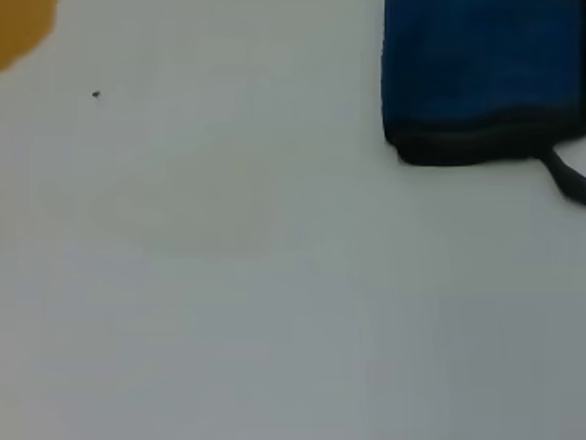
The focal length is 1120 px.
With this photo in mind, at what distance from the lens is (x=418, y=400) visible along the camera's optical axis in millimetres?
500

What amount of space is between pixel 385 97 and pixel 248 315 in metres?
0.134

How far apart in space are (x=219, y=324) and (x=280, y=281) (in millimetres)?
35

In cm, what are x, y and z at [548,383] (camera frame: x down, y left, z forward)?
(7.4, -11.4, 50.1)

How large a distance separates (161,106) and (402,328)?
0.178 meters

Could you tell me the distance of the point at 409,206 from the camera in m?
0.552

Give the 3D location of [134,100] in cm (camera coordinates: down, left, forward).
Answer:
(-6.3, 8.3, 59.6)

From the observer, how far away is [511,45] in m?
0.579

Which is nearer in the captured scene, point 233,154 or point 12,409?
point 12,409

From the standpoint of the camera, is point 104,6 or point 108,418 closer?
point 108,418

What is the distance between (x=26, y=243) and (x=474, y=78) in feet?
0.777

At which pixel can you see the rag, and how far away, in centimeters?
[492, 61], 57.3 centimeters

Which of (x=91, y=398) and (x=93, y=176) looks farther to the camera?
(x=93, y=176)

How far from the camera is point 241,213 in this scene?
0.556 meters

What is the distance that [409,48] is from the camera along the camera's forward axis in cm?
58.1

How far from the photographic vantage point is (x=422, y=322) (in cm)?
52.0

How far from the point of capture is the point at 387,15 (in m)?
0.599

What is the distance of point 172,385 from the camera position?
512 mm
